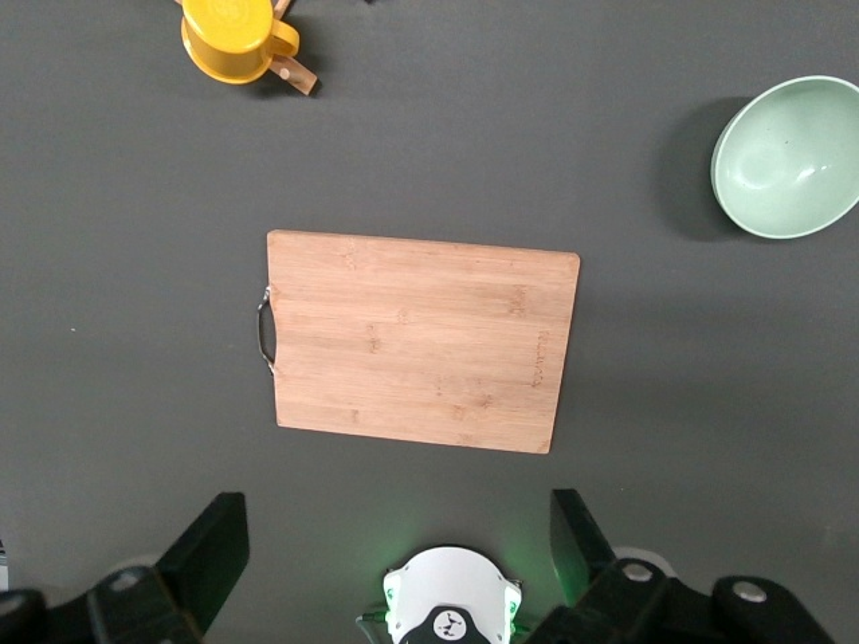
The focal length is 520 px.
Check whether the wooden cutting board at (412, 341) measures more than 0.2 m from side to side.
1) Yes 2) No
1
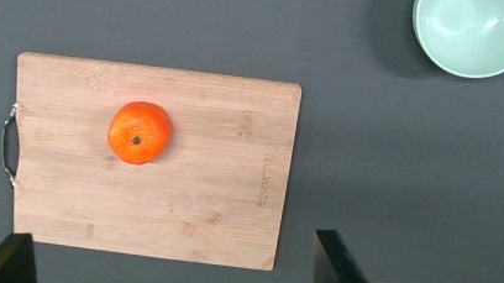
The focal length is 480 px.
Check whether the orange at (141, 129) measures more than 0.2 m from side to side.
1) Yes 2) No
2
